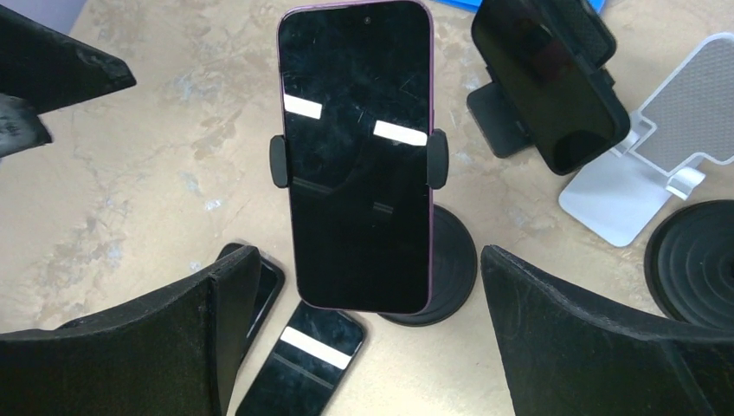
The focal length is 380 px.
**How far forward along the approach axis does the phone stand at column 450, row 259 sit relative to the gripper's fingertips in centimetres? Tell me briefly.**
Estimated 9.2 centimeters.

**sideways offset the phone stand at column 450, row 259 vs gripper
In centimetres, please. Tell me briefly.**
Around 6.8 centimeters right.

